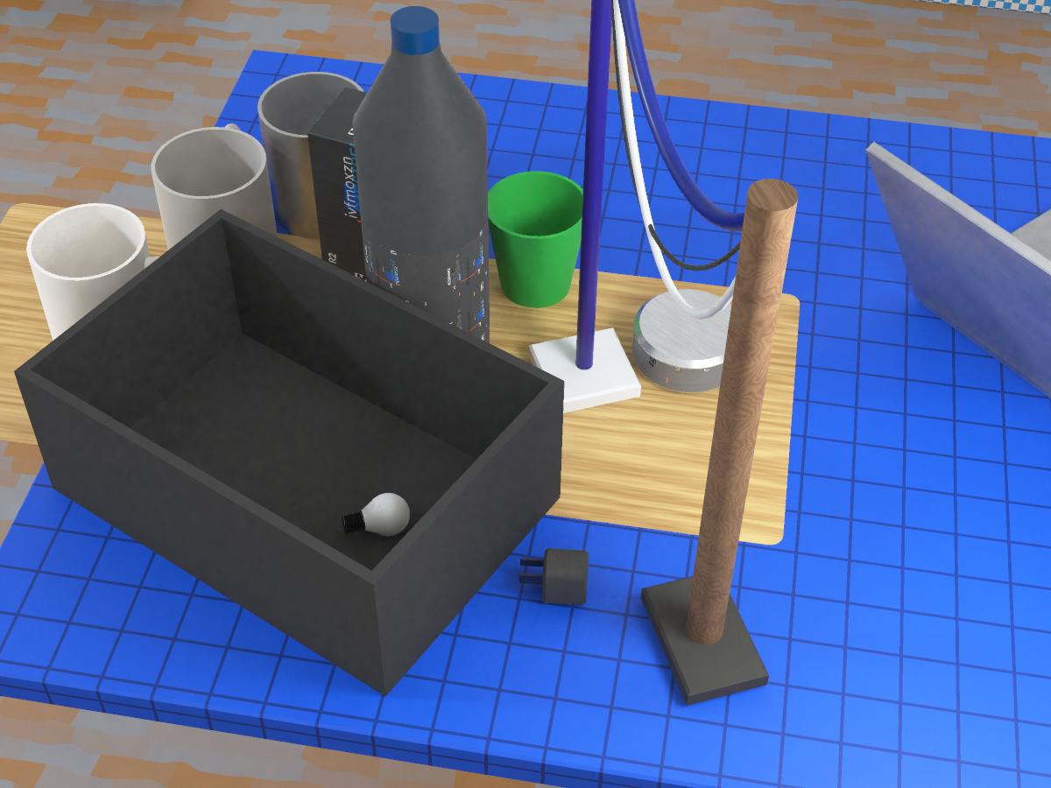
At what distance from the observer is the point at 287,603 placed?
100.4cm

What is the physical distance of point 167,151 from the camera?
4.082ft

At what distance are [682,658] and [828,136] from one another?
0.59 m

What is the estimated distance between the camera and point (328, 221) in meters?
1.22

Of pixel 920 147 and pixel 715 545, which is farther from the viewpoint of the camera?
pixel 920 147

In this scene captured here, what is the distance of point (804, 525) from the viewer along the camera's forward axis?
43.37 inches

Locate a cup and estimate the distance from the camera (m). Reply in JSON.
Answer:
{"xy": [535, 214], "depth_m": 1.255}

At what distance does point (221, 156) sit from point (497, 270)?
245 mm

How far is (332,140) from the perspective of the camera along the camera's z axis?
1152 millimetres

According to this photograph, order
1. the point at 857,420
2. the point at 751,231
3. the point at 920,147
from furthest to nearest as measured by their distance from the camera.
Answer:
the point at 920,147
the point at 857,420
the point at 751,231

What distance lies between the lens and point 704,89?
2934 mm

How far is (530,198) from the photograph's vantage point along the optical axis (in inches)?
49.04

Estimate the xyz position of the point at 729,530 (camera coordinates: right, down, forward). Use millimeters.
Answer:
(120, 80, 928)

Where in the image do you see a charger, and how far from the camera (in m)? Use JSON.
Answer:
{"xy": [560, 575], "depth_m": 1.029}

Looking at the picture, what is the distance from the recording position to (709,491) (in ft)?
2.99

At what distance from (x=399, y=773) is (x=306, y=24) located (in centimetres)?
165.1

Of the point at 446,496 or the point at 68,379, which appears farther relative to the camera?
the point at 68,379

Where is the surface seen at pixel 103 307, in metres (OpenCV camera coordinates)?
(-0.287, -0.059, 1.073)

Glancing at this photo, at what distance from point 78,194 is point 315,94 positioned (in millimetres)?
1540
